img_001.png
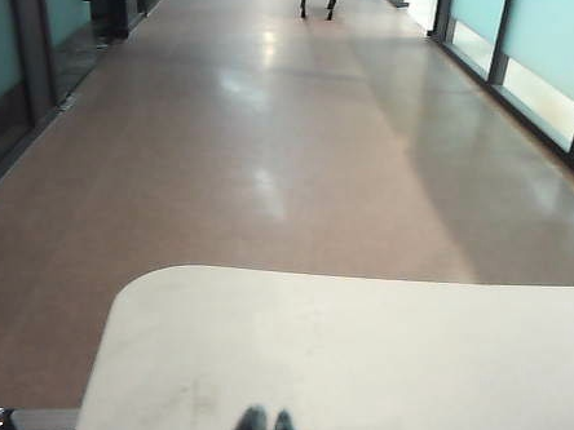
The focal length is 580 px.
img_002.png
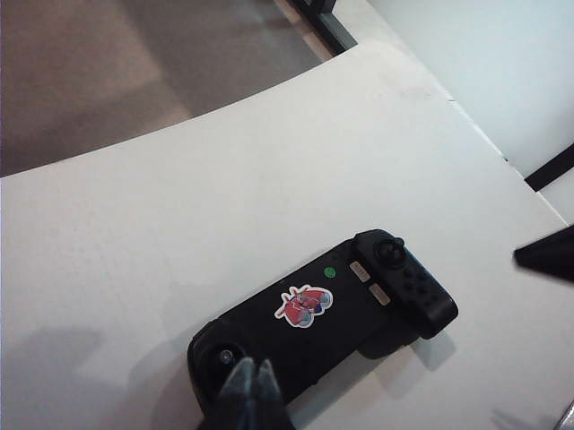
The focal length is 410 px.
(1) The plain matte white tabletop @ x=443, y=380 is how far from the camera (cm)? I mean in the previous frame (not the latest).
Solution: 34 centimeters
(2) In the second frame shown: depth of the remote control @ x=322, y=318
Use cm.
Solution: 33 centimeters
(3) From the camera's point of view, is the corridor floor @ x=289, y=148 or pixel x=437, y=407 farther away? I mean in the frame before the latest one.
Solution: The corridor floor @ x=289, y=148
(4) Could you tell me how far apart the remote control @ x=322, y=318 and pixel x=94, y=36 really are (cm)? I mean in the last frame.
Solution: 144 centimeters
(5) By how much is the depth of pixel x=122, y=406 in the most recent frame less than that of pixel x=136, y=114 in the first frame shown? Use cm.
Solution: 246 centimeters
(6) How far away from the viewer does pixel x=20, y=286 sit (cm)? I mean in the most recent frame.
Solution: 30 centimeters
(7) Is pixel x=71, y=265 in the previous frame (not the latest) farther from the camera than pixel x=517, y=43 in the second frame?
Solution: Yes
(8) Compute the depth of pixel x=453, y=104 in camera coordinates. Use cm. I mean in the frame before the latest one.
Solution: 316 centimeters
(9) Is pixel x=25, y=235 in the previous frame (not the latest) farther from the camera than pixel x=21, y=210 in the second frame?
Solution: Yes
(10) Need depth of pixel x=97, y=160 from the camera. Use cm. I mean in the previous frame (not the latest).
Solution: 229 centimeters
